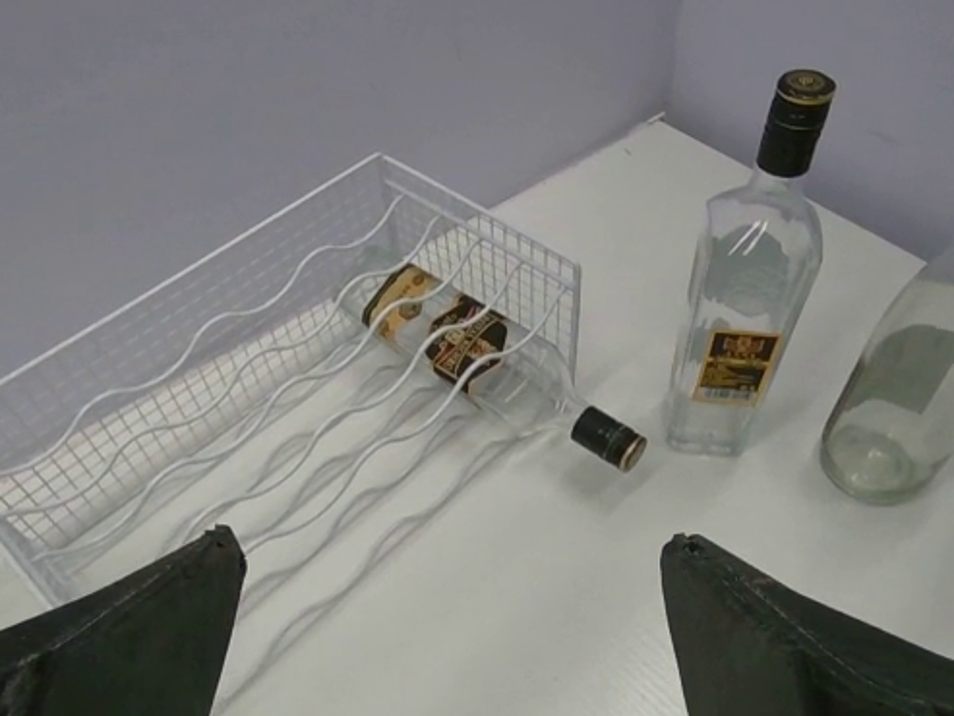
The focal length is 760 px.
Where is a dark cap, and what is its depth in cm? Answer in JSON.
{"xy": [606, 438], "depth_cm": 52.8}
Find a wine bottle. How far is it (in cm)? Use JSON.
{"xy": [525, 386], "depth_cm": 61.3}
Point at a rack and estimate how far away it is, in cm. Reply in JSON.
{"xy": [229, 399], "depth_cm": 62.9}
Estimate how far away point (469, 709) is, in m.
0.478
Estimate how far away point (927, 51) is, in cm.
64.0
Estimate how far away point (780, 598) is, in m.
0.106
